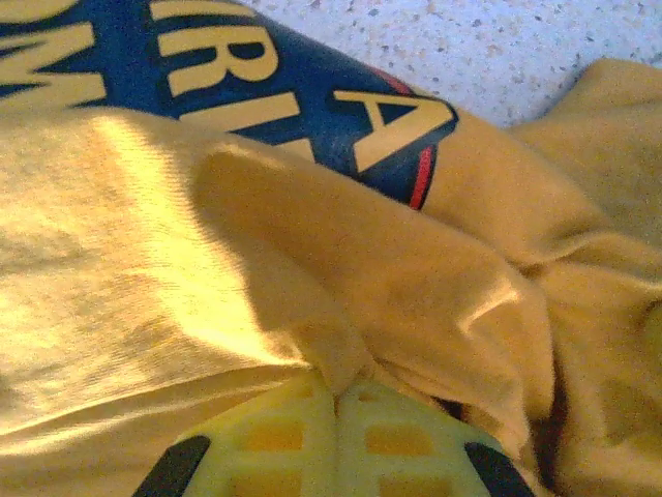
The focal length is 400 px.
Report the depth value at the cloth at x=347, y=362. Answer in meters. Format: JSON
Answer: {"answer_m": 0.088}
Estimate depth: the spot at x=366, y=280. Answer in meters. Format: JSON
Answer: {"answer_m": 0.090}
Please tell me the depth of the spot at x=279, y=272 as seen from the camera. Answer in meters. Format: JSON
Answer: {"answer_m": 0.082}
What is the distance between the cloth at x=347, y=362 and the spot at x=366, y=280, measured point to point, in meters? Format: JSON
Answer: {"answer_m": 0.019}
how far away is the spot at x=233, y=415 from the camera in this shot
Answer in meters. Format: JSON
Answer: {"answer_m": 0.070}
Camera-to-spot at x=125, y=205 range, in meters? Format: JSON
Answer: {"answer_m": 0.072}
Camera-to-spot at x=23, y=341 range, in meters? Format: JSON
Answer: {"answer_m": 0.080}
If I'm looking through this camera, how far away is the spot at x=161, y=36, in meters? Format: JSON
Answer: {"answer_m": 0.079}
